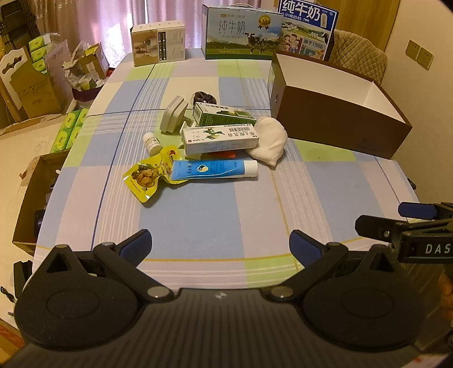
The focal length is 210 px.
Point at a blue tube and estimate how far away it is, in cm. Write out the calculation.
Position in the image: (216, 168)
Edge pixels: (172, 170), (245, 169)
Size in pixels = sqrt((245 - 172)^2 + (170 - 169)^2) = 73 px
Physical size: about 12.1 cm
Distance from the camera = focal length * physical size / size in pixels = 210 * 12.1 / 73 = 34.8 cm
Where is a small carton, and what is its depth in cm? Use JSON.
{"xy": [216, 138], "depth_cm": 33.8}
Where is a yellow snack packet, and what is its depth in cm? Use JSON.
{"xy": [142, 178], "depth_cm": 32.2}
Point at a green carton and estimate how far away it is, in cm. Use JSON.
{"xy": [60, 142], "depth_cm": 63.0}
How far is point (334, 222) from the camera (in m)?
0.314
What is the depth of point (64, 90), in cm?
93.5
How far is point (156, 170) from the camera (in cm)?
32.8
